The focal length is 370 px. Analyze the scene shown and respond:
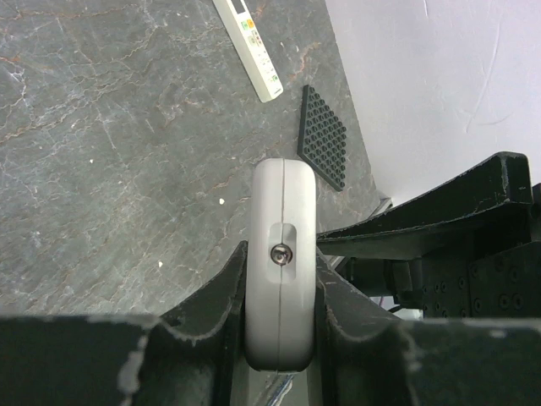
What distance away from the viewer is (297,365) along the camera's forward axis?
0.284 feet

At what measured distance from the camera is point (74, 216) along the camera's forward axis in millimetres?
256

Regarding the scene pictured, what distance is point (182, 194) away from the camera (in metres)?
0.336

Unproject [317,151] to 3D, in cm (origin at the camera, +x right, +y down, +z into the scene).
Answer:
(7.1, -7.7, 54.5)

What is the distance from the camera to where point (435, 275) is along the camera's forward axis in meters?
0.188

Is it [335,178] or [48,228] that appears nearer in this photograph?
[48,228]

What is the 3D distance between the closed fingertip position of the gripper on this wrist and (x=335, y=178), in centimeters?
44.6

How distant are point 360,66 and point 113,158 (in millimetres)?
630

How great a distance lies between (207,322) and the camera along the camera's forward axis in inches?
2.88

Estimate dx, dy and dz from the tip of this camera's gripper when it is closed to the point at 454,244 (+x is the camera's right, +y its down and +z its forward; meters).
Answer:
(0.085, 0.000, 0.023)

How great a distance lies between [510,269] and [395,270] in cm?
40.1

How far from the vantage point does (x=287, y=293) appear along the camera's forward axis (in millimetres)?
88

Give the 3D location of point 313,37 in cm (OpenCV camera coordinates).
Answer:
(7.5, -28.9, 63.2)

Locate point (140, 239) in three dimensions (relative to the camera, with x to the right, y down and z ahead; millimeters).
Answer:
(-103, 29, 294)

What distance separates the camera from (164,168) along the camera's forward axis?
1.064ft

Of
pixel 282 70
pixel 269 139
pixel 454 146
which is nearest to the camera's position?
pixel 269 139

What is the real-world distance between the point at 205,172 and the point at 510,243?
27.9 centimetres

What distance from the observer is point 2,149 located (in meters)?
0.227

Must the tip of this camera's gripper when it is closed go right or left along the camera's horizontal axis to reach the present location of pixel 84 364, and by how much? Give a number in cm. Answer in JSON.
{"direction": "left", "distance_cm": 2.1}

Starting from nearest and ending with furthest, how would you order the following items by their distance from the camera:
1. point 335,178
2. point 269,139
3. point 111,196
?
1. point 111,196
2. point 269,139
3. point 335,178

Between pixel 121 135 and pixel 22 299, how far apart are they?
0.137 m

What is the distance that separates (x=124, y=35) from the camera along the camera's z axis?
313mm

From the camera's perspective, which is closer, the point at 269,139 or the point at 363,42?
the point at 269,139

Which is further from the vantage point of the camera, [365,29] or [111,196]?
[365,29]

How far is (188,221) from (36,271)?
5.14 inches

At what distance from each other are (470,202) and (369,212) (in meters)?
0.588

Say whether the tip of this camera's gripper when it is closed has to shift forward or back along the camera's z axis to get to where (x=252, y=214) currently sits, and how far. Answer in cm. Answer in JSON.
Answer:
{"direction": "back", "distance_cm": 5.4}
